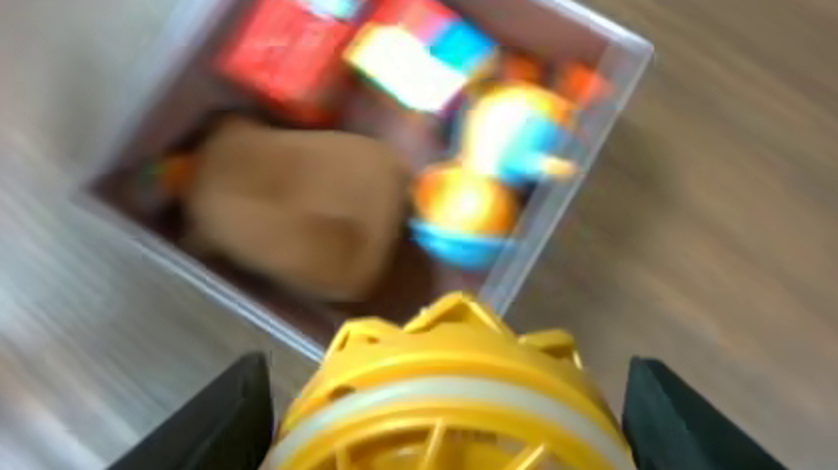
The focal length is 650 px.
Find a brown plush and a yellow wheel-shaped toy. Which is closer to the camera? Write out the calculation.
Brown plush: pixel (295, 191), depth ≈ 29.9 cm
Yellow wheel-shaped toy: pixel (447, 419), depth ≈ 7.3 cm
Depths: 7.3 < 29.9
Closer to the camera: yellow wheel-shaped toy
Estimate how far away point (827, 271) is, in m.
0.357
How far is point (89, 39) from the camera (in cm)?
39.3
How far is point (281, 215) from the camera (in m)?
0.295
